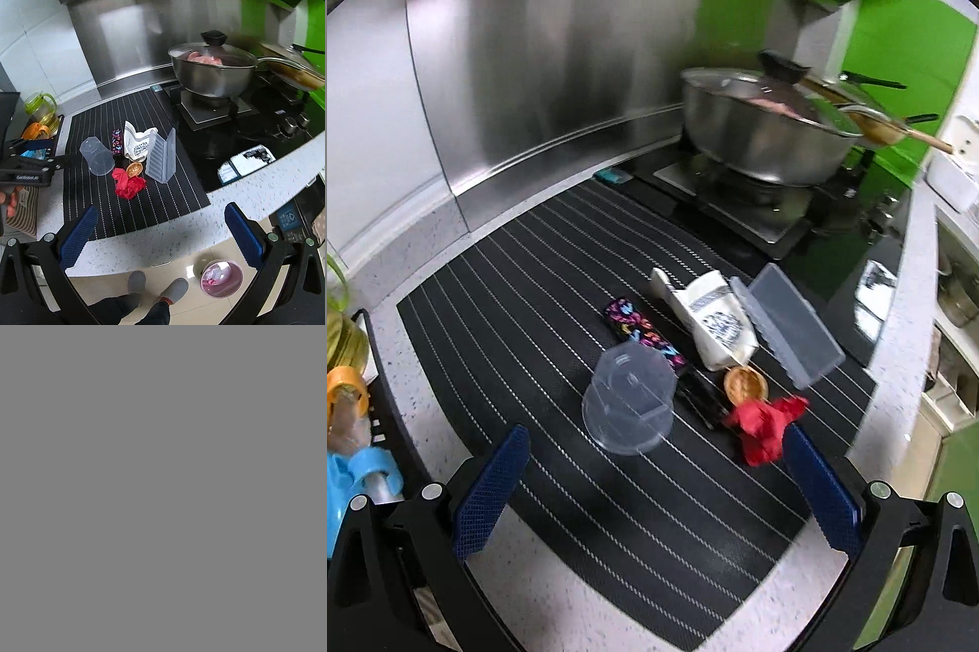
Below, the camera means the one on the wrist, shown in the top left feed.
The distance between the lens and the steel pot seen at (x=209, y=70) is 25.0cm.
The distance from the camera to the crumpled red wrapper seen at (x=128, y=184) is 26.6cm.
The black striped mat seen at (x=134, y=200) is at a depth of 28.5cm.
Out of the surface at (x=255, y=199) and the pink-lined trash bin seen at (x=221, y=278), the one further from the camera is the pink-lined trash bin seen at (x=221, y=278).
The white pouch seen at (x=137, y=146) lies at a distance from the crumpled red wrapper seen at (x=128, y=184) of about 10.0cm.
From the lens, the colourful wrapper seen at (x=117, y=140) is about 34.2cm away.
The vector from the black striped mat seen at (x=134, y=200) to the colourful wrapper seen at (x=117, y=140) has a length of 14.3cm.
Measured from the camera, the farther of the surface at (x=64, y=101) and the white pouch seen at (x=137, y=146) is the surface at (x=64, y=101).
